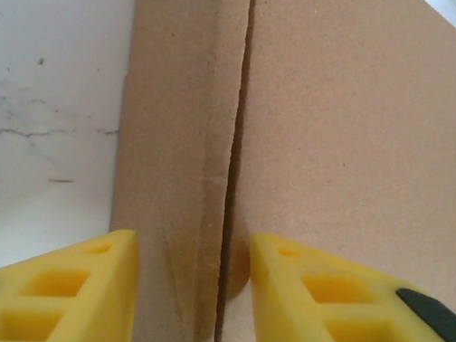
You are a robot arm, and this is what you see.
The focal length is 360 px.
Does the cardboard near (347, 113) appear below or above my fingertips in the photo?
The cardboard near (347, 113) appears above the fingertips in the photo.
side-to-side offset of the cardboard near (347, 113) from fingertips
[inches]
Lining my fingers up with the cardboard near (347, 113) takes a sideways move of 2.1 inches to the right.
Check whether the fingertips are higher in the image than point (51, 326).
Yes.
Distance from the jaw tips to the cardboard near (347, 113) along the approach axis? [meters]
To be level with the cardboard near (347, 113), the gripper must still advance 0.046 meters.
